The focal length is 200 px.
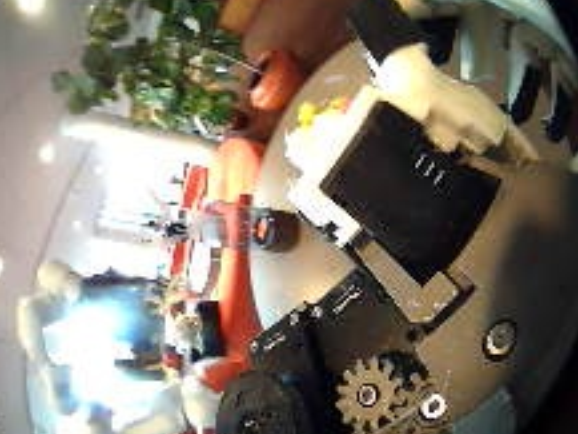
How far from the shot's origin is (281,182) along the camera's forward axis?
66.9 cm

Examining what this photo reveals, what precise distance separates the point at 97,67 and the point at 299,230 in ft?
5.87

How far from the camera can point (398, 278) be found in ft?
1.10

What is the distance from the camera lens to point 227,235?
0.47m

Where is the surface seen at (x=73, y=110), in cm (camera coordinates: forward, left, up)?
(77.7, 155.1, 78.2)

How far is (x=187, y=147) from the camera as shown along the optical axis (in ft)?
8.98

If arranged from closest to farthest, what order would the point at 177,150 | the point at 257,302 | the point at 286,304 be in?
1. the point at 286,304
2. the point at 257,302
3. the point at 177,150

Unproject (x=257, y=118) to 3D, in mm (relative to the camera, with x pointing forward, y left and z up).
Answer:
(2604, 400, 1385)

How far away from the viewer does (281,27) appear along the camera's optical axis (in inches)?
92.71

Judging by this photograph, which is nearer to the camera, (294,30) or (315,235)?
(315,235)

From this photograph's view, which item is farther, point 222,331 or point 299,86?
point 299,86

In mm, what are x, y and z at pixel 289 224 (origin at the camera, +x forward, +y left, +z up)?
(545, -1, -21)

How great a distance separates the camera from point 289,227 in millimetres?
543

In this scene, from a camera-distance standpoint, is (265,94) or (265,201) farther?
(265,94)

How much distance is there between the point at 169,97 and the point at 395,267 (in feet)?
3.51

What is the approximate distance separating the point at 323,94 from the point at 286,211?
0.36 meters

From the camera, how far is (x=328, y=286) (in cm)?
45.1

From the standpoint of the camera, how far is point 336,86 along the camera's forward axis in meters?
0.49

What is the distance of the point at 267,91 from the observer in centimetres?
156.2

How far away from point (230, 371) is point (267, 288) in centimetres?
115.2

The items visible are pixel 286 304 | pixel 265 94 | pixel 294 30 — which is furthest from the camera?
pixel 294 30

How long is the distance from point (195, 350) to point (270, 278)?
0.99m

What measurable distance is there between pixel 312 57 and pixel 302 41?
0.45m
